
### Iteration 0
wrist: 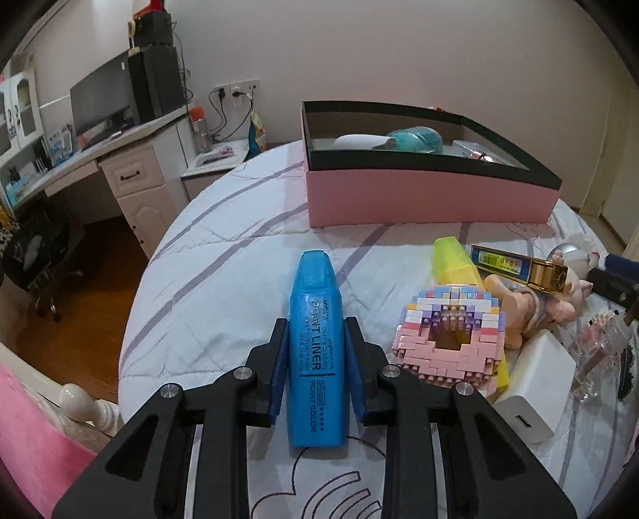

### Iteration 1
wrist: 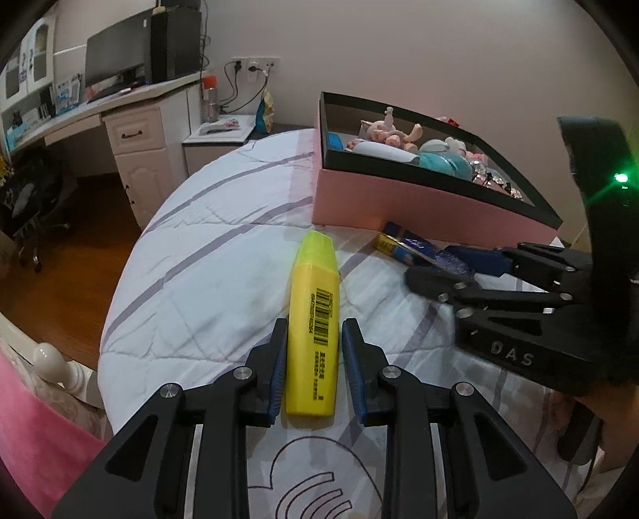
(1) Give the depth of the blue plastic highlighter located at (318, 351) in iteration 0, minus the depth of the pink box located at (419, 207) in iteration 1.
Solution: -6.7 cm
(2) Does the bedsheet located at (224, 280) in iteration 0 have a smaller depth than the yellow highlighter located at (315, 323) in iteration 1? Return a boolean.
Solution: False
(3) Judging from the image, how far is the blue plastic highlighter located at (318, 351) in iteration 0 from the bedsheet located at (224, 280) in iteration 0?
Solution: ~7.5 cm
